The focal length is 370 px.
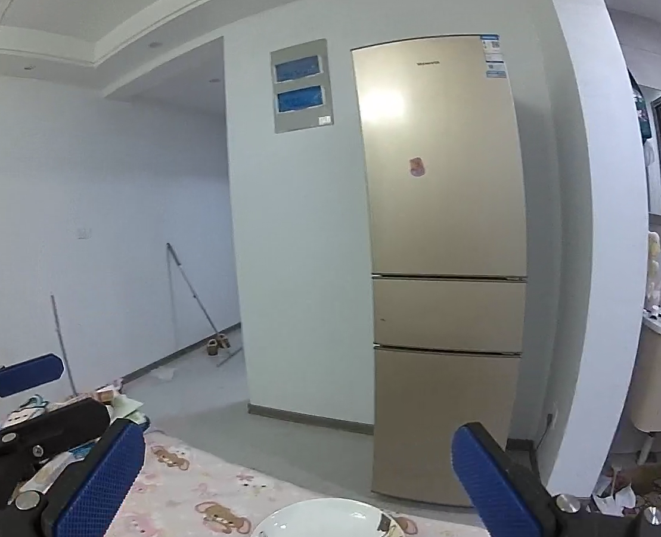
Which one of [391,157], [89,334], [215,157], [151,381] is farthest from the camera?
[215,157]

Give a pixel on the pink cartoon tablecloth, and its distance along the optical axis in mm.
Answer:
(201, 521), 424 mm

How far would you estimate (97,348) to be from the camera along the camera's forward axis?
2.356 meters

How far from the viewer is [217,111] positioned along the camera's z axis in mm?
3517

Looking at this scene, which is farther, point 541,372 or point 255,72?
point 255,72

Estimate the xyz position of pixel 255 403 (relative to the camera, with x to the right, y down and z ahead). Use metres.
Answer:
(-0.471, 0.850, 2.174)

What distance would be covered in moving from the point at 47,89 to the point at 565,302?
3.409 m

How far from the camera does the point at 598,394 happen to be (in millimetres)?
1029

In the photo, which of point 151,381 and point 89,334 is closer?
point 89,334

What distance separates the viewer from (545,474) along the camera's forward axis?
1.197m

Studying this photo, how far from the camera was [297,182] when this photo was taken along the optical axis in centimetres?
186.8

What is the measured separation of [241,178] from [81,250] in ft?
4.599

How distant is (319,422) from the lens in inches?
79.07

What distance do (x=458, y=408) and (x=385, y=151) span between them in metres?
0.911

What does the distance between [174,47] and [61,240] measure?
5.182 ft

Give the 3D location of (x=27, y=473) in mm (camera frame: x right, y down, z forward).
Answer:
(-108, 70, 81)

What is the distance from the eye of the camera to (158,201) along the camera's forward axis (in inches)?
116.99

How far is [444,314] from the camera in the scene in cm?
116.0
